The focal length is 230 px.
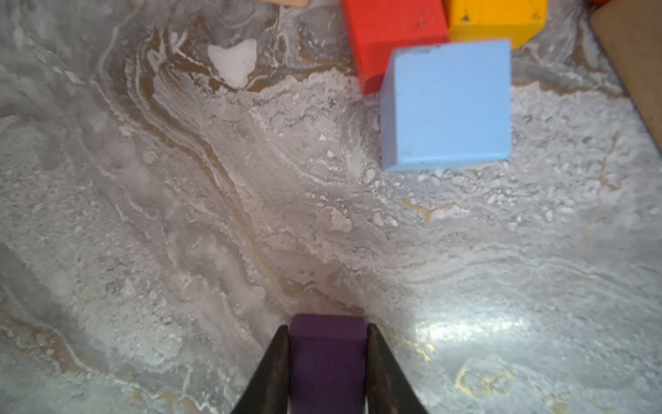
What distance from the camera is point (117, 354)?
10.9 cm

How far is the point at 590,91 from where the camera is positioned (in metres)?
0.086

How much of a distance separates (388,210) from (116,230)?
0.398ft

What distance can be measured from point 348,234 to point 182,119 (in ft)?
0.277

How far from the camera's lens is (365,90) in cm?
8.7

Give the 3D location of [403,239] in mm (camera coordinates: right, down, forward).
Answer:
(30, 12, 95)

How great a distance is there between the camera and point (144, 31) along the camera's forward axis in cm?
9.7

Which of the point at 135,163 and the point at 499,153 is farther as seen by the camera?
the point at 135,163

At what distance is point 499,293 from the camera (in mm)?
94

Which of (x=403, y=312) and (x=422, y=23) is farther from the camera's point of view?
(x=403, y=312)

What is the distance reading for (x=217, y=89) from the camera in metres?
0.096

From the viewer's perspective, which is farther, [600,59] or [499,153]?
[600,59]

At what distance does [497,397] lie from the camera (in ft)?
0.316

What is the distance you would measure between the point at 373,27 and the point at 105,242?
0.458ft

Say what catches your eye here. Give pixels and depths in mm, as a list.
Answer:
- light-blue wooden cube [446, 107]: 62 mm
- small dark-purple wooden brick [327, 366]: 83 mm
- red wooden block [390, 36]: 76 mm

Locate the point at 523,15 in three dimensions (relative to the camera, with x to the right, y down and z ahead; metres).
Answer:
(0.061, -0.056, 0.073)

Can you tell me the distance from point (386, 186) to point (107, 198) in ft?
0.405

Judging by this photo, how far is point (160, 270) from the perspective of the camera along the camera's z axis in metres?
0.104
